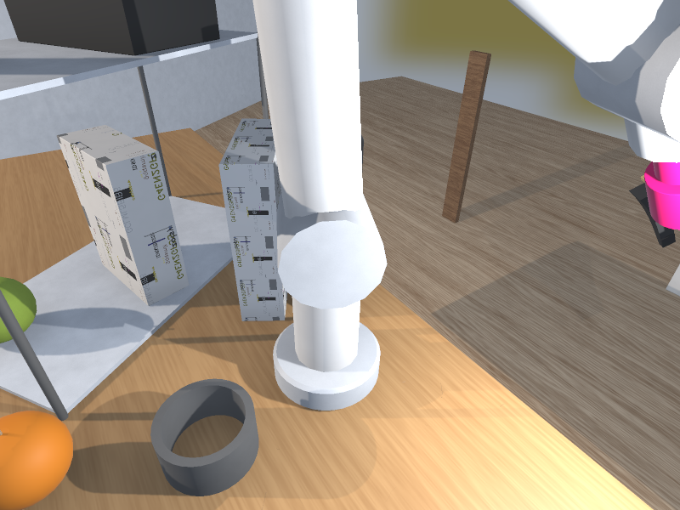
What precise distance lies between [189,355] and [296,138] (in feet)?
1.079

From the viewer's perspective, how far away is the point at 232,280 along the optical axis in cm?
64.7

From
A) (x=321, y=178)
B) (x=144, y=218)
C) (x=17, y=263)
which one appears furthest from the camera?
(x=17, y=263)

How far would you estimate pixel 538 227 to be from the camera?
8.807 ft

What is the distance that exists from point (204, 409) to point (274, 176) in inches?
10.09

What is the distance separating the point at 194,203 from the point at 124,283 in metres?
0.259

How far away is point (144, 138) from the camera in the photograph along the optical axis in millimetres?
1152

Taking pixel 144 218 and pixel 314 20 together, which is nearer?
pixel 314 20

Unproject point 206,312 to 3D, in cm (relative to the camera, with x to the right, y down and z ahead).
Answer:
(-18.3, 7.9, 58.9)

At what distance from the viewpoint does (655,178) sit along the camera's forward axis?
40.7 cm

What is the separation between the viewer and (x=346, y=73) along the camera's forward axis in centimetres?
30.2

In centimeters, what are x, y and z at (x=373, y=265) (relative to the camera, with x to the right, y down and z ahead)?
(2.9, 0.9, 37.1)

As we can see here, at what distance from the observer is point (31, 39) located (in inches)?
20.10

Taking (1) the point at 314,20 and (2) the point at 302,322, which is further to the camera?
(2) the point at 302,322

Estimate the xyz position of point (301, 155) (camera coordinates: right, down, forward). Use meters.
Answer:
(-0.029, -0.075, 0.327)

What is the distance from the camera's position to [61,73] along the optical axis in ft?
1.251

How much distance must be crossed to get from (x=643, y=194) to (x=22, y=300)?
722 millimetres

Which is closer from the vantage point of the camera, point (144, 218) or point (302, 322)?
point (302, 322)

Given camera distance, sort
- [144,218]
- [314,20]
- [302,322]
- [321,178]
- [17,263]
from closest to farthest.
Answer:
[314,20], [321,178], [302,322], [144,218], [17,263]

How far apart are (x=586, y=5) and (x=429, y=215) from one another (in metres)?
2.551

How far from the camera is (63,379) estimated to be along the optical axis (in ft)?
1.586

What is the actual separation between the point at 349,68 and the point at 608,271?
8.108ft

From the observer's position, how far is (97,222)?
588mm
